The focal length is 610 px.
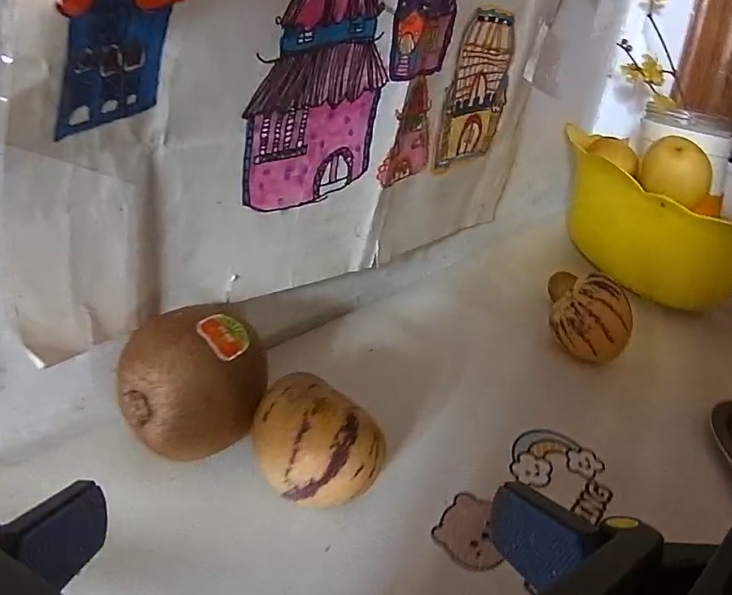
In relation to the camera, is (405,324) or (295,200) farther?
(405,324)

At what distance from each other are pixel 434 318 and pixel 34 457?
238 mm

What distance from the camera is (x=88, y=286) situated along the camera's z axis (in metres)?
0.19

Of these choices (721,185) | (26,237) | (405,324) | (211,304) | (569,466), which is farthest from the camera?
(721,185)

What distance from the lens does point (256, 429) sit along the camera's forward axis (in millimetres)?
207

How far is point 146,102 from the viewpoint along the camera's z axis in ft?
0.58

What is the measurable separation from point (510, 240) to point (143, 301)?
35.6 centimetres

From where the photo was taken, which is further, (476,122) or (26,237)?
(476,122)

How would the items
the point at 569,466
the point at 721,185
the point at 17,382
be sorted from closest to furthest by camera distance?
1. the point at 17,382
2. the point at 569,466
3. the point at 721,185

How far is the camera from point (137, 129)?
0.18 meters

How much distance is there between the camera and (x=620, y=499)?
262 millimetres

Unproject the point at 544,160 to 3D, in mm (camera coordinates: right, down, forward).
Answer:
(156, -120, 502)

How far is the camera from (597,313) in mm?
342

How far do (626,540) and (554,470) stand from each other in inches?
7.62

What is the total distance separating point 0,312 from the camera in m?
0.17

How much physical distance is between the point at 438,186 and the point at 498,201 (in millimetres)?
127

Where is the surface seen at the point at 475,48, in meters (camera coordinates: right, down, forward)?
(0.065, -0.143, 0.322)

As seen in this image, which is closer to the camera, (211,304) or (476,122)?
(211,304)

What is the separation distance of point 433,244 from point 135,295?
23.0cm

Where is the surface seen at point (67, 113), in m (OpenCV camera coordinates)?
(-0.087, -0.056, 0.158)

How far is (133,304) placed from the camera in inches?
8.21

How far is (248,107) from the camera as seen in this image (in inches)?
8.44

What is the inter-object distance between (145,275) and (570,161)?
46.1 cm
